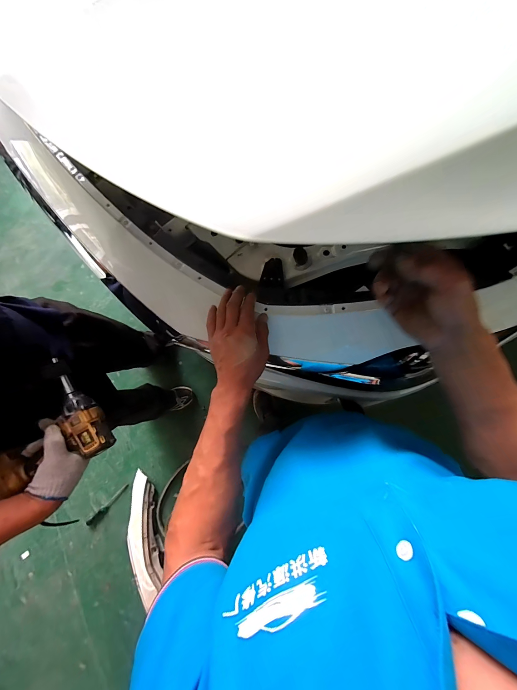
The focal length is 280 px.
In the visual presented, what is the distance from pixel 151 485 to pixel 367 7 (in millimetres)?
2174

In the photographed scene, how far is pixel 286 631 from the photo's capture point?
0.565 ft

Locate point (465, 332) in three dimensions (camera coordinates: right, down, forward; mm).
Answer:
(224, -14, 301)

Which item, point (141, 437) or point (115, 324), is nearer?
point (115, 324)

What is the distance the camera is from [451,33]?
3.480ft

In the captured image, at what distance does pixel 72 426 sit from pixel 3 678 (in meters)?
1.894

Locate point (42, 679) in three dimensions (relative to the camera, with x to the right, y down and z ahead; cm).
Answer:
(-100.8, 156.5, 130.2)

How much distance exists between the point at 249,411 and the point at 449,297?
0.675m

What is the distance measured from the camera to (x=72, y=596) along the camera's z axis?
1.325m

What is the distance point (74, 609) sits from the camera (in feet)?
4.306

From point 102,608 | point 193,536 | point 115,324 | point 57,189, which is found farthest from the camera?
point 102,608

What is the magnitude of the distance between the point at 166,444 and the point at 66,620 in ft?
2.913

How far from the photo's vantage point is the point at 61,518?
139.0cm

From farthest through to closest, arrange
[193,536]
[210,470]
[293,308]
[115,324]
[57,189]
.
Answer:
[115,324], [57,189], [293,308], [210,470], [193,536]

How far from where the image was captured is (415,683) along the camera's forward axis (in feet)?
0.425

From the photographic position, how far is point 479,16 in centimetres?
101.4

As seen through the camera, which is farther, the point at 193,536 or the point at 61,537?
the point at 61,537

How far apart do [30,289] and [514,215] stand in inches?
96.25

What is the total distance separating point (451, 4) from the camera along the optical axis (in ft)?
3.206

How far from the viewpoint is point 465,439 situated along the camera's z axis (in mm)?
344

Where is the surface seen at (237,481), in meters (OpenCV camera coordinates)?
(-0.030, 0.196, 0.402)

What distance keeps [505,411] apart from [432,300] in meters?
0.152

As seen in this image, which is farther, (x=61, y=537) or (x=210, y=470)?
(x=61, y=537)
